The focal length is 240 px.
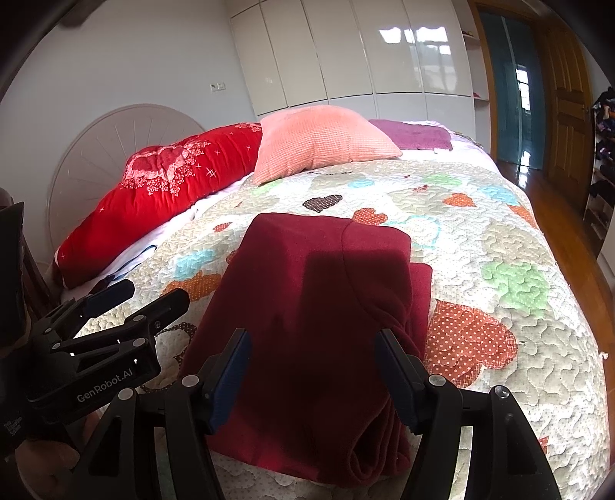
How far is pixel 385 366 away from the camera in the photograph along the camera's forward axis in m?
0.096

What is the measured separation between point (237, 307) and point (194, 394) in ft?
0.433

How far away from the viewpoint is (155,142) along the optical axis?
48.79 inches

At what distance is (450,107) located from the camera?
1329 millimetres

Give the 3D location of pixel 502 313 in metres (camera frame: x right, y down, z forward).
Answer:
(0.191, 0.039, 0.174)

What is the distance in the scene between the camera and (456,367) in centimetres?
15.5

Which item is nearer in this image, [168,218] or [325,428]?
[325,428]

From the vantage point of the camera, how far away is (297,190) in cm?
52.9

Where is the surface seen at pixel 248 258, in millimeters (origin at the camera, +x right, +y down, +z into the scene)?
(-61, -15, 237)

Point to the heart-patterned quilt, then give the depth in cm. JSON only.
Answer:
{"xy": [499, 239], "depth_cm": 25.0}

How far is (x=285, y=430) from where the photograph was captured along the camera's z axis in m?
0.116

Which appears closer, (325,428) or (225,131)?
(325,428)

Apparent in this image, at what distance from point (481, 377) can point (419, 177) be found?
442 millimetres

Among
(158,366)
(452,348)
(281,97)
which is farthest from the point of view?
(281,97)

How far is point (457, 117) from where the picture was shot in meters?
1.359

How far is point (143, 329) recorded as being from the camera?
10.4 centimetres

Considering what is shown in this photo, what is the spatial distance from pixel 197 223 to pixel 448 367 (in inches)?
22.41

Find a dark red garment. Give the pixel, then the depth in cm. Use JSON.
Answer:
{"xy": [318, 308], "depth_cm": 17.0}

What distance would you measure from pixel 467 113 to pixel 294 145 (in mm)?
1816
